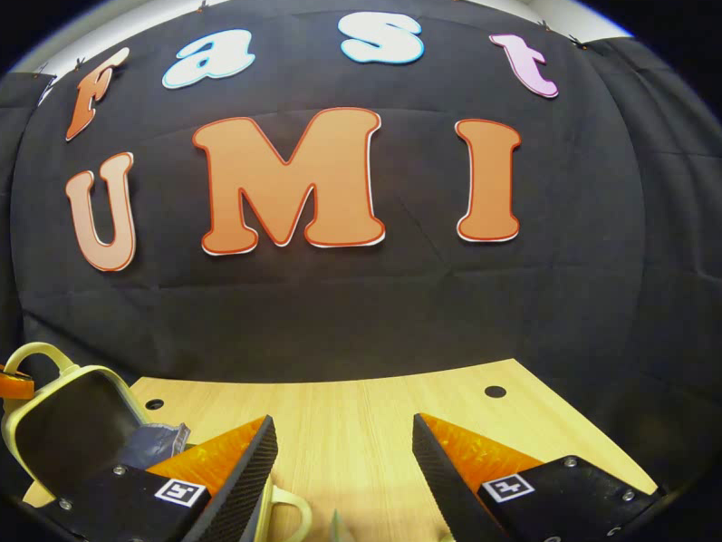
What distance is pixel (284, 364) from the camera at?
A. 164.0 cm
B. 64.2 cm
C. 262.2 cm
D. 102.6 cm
B

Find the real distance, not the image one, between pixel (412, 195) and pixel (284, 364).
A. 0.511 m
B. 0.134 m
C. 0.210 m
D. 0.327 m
A

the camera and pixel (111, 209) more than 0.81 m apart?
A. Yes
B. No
B

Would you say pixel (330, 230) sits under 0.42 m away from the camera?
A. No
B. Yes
A

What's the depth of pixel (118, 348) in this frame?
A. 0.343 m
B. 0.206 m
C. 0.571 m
C

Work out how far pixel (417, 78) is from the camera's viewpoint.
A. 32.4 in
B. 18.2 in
B

